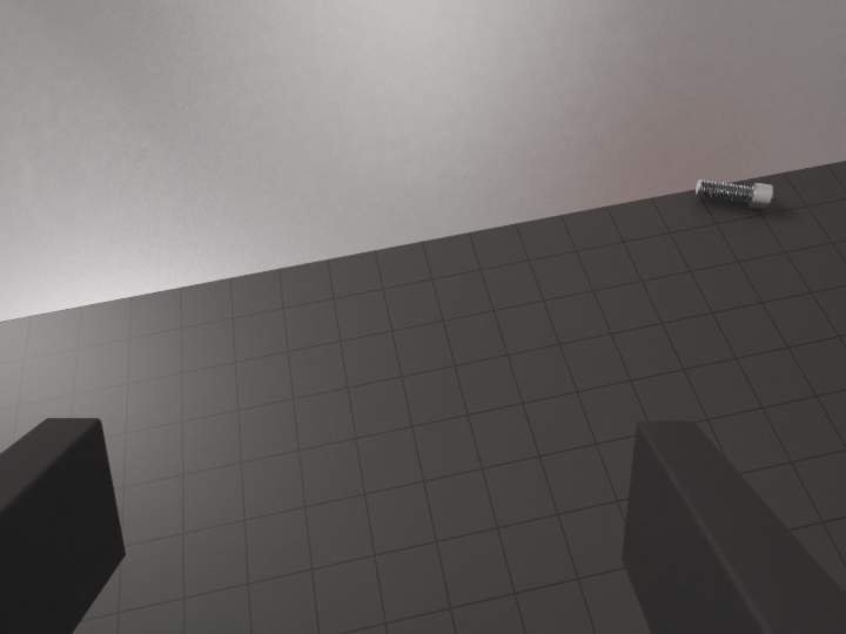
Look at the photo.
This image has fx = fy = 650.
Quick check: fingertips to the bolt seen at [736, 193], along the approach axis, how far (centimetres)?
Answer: 24.9 centimetres from the fingertips.
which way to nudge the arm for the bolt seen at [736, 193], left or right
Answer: Right, judging by the image.
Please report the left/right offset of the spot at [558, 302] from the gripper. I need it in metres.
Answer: Close to 0.067 metres to the right.
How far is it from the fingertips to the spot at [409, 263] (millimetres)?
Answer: Around 232 millimetres to the spot at [409, 263].
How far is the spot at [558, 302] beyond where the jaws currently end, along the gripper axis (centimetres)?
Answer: Estimated 21.1 centimetres.
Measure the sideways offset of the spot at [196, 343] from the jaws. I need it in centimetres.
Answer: Best guess: 10.1 centimetres to the left.
